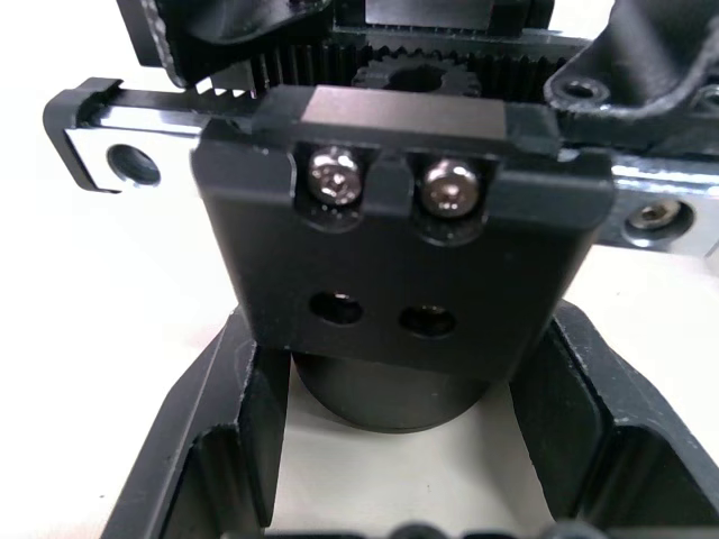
Question: Distance of point (433, 475) from the lens? Round it. Spell it out.
Answer: Eight centimetres

Question: Distance of point (501, 481) from the lens? Round it. Spell it out.
Answer: Eight centimetres

Question: Distance of point (264, 446) from the lens? Round it. Spell it out.
Answer: Seven centimetres

Question: Distance of point (697, 399) from the lens? Round it. Spell it out.
Answer: Nine centimetres

Question: Distance of point (264, 499) from the lens? Round it. Spell it out.
Answer: Seven centimetres

Question: Distance of point (100, 420) from the lens? Round it. Spell it out.
Answer: Nine centimetres

Question: What is the depth value of point (193, 318)? Round it. Spell it out.
Answer: Ten centimetres

Question: Now find how far point (264, 446) is from point (433, 475). Round it. Spell it out.
Answer: Four centimetres

